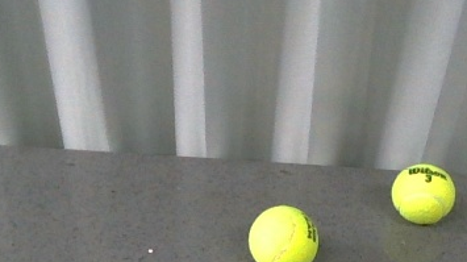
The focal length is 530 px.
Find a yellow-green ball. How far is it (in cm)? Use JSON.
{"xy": [422, 187], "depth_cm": 57.4}
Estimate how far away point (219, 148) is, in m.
0.715
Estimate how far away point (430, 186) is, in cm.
57.3
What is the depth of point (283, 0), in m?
0.610
